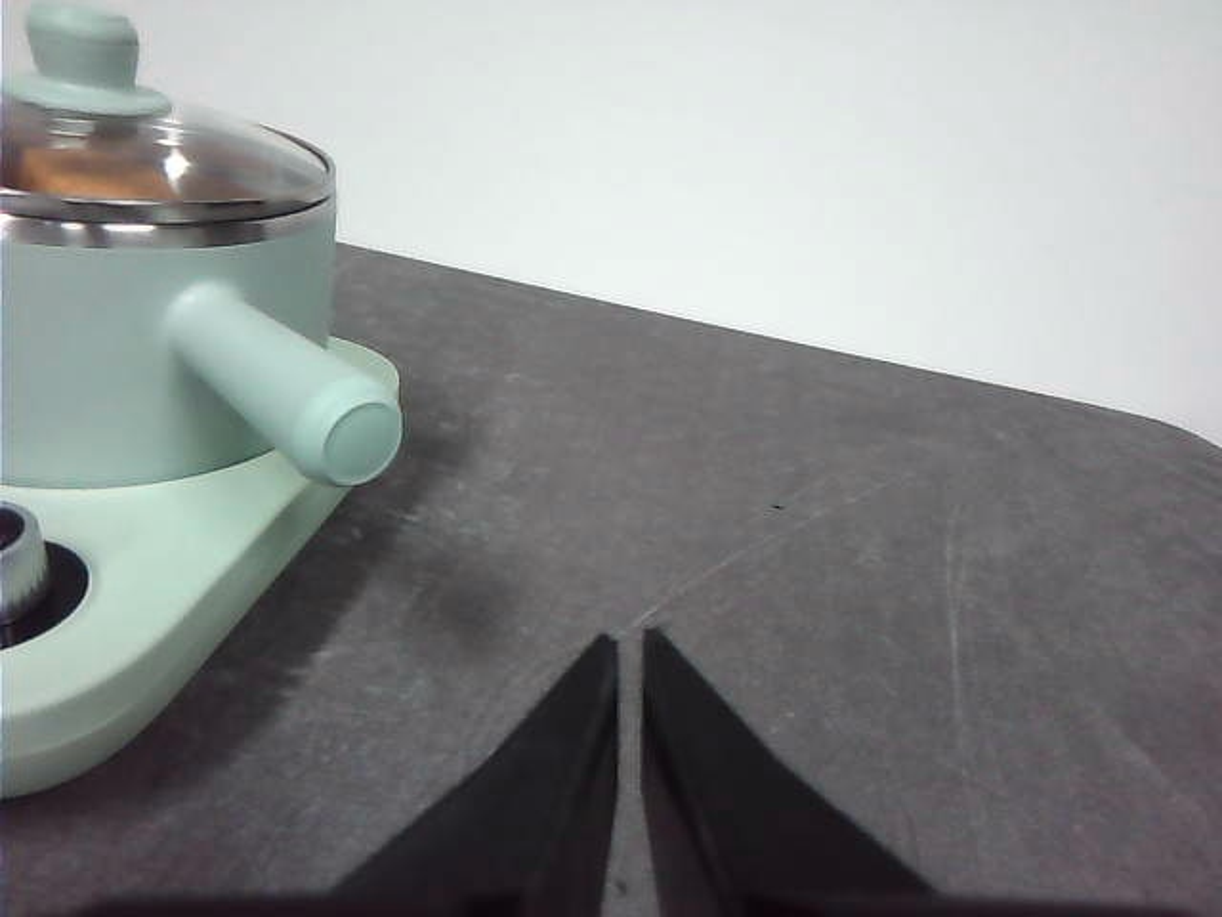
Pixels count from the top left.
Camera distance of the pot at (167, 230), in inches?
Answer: The depth is 10.0 inches.
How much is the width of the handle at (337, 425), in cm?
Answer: That'd be about 2.8 centimetres.
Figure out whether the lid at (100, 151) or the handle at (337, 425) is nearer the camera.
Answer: The handle, by the look of it.
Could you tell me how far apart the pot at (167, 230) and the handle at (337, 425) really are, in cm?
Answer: Around 8.9 centimetres.
